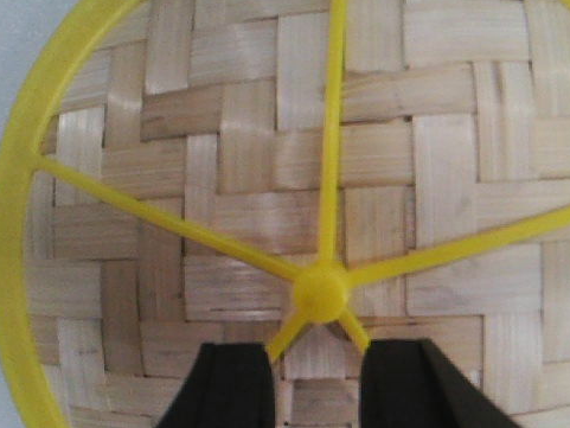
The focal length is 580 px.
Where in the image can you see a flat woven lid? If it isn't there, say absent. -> x=322, y=157
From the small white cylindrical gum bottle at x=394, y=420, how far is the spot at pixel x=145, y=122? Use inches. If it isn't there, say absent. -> absent
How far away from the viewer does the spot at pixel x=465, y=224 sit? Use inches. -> It's roughly 5.8 inches from the lens.
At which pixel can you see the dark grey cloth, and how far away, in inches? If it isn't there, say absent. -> absent
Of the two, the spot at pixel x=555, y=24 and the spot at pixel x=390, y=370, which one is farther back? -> the spot at pixel x=555, y=24
